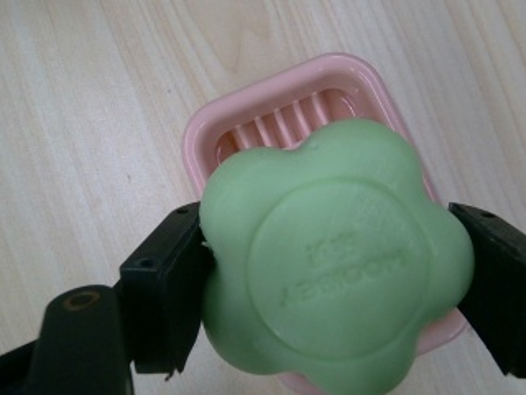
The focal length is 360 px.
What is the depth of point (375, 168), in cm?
7.1
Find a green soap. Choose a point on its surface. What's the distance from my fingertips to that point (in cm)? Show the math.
Where the fingertips would meet: at (321, 224), depth ≈ 11.2 cm
Green soap: at (344, 254), depth ≈ 6.9 cm
Ahead = object depth - fingertip depth = 6.9 - 11.2 = -4.3 cm
Right of the fingertips ≈ 0.1 cm
Down from the fingertips ≈ 0.2 cm
Total distance = √(ahead² + right² + down²) = √((-4.3)² + 0.1² + 0.2²) = 4.3 cm
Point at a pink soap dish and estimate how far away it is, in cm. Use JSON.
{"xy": [331, 89], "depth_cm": 14.0}
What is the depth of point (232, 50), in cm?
17.1
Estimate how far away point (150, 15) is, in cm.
17.2
